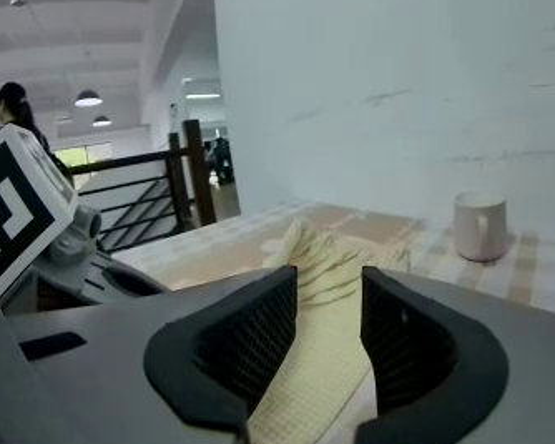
Of the spot at (92,112) and the spot at (394,155), the one sitting further away is the spot at (92,112).
Taking the spot at (316,260) as the reference, the spot at (258,198) is farther away by 73.6 centimetres.
The nearer to the camera, of the spot at (363,45) and the spot at (389,17), is the spot at (389,17).
The Euclidean distance from the spot at (394,155) to the pants near (319,260) measures 28.6 centimetres.
The estimated distance from the spot at (258,198) to the spot at (537,177) is 103.4 centimetres.
The real-world distance between the spot at (92,112) and the spot at (363,45) is approximately 625.4 centimetres.
From the look of it, the pants near (319,260) are 43.6 centimetres from the camera.
